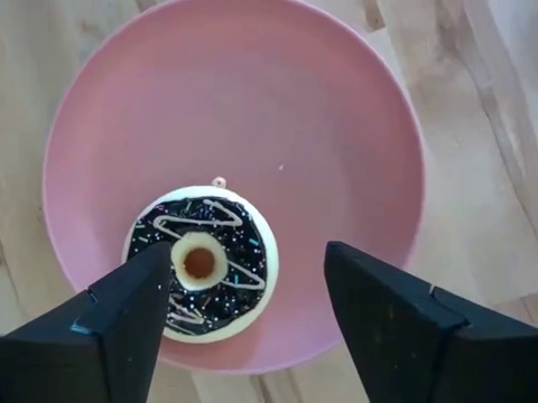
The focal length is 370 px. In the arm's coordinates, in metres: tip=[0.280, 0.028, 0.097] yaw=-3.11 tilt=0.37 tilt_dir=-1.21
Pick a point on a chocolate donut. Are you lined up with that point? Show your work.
Chocolate donut: pixel (202, 269)
Going straight down, the gripper lands at: (260, 237)
Gap right in the image ≈ -0.031 m
Gap up in the image ≈ -0.019 m
Image right, in the arm's axes = (cos(yaw), sin(yaw)) = (cos(-3.11), sin(-3.11)) = (-1.000, -0.032)
Image up, in the arm's axes = (-sin(yaw), cos(yaw)) = (0.032, -1.000)
Move = gap right · image right + gap up · image up = -0.031 · (-1.000, -0.032) + (-0.019) · (0.032, -1.000) = (0.030, 0.020) m
Goal = tip + move = (0.280, 0.028) + (0.030, 0.020) = (0.310, 0.048) m
Distance to move = √(0.030² + 0.020²) = 0.036 m
Lined up (within 0.02 m)? 0.036 ≥ 0.02, so no
